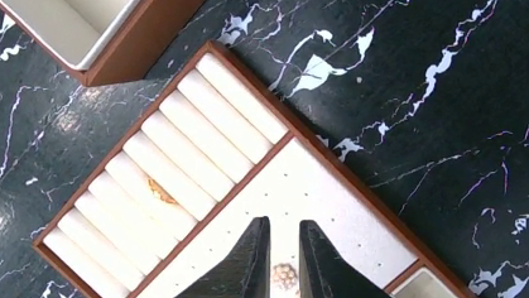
**Question:** How far must I push the gripper forward so the fingertips line up with the flat cream tray at (335, 187) (millimeters)?
**Answer:** 68

**Question:** Is the flat cream tray at (335, 187) on the gripper's right or left side?
**Answer:** right

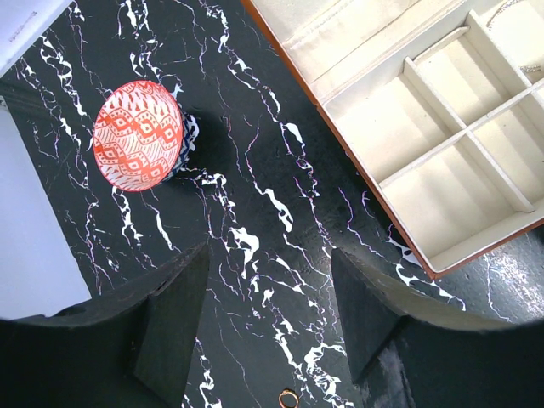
**Question:** How far must I push the gripper forward so the fingertips line up with the red patterned bowl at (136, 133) (millimeters)?
**Answer:** 236

**Question:** Is the box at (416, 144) on the gripper's right or left side?
**Answer:** right

